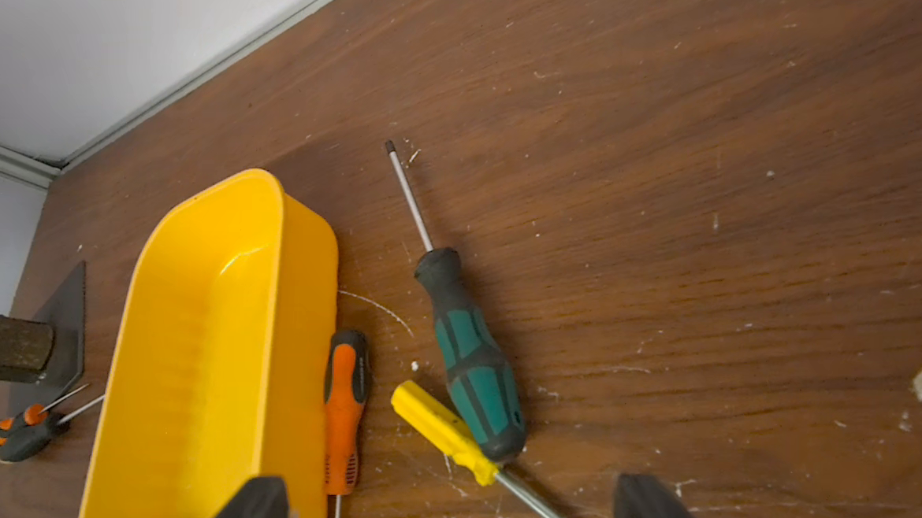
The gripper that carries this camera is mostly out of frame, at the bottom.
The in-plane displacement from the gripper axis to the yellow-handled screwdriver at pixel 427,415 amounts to 0.1 in left and 5.0 in down.
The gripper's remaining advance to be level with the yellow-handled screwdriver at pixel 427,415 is 5.6 in.
